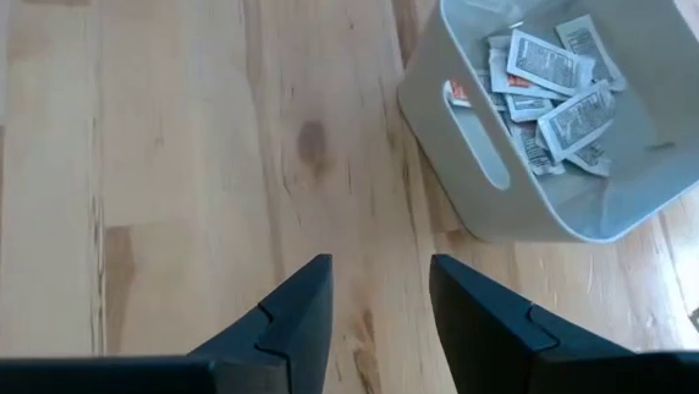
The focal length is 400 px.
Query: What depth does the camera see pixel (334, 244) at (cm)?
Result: 22.0
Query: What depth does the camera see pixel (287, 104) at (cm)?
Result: 23.3
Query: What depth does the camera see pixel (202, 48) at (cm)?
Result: 22.9
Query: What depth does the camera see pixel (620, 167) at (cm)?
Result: 27.0
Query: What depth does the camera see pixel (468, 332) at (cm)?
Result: 7.9
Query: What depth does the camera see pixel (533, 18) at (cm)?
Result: 27.3
